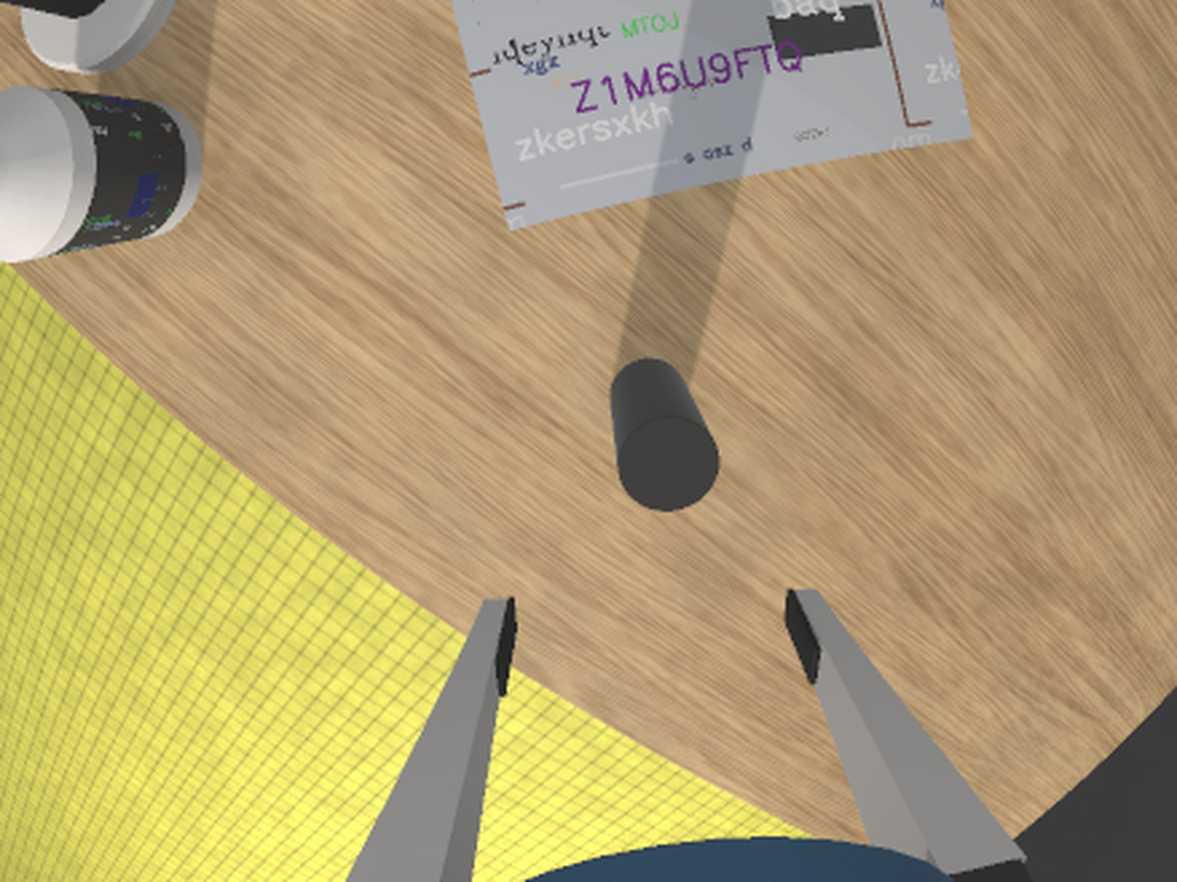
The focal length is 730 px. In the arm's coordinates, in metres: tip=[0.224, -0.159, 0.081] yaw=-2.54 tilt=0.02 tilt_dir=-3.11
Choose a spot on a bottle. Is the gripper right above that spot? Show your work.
Bottle: pixel (57, 172)
Spot straight below the gripper: (630, 473)
Offset right in the picture ≈ -0.187 m
Offset up in the picture ≈ 0.113 m
Picture right, in the arm's axes = (cos(yaw), sin(yaw)) = (cos(-2.54), sin(-2.54)) = (-0.824, -0.566)
Picture up, in the arm's axes = (-sin(yaw), cos(yaw)) = (0.566, -0.824)
Move = offset right * picture right + offset up * picture up = -0.187 * (-0.824, -0.566) + 0.113 * (0.566, -0.824) = (0.218, 0.013) m
New position = tip + move = (0.224, -0.159) + (0.218, 0.013) = (0.442, -0.146) m
Length of the move = sqrt(0.218^2 + 0.013^2) = 0.218 m
Lined up (within 0.02 m)? 0.218 >= 0.02, so no
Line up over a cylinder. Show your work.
Cylinder: pixel (660, 438)
Spot straight below the gripper: (630, 473)
Offset right in the picture ≈ 0.009 m
Offset up in the picture ≈ 0.012 m
Picture right, in the arm's axes = (cos(yaw), sin(yaw)) = (cos(-2.54), sin(-2.54)) = (-0.824, -0.566)
Picture up, in the arm's axes = (-sin(yaw), cos(yaw)) = (0.566, -0.824)
Move = offset right * picture right + offset up * picture up = 0.009 * (-0.824, -0.566) + 0.012 * (0.566, -0.824) = (-0.001, -0.015) m
New position = tip + move = (0.224, -0.159) + (-0.001, -0.015) = (0.223, -0.174) m
Length of the move = sqrt((-0.001)^2 + (-0.015)^2) = 0.015 m
Lined up before the move (within 0.02 m)? 0.015 < 0.02, so yes
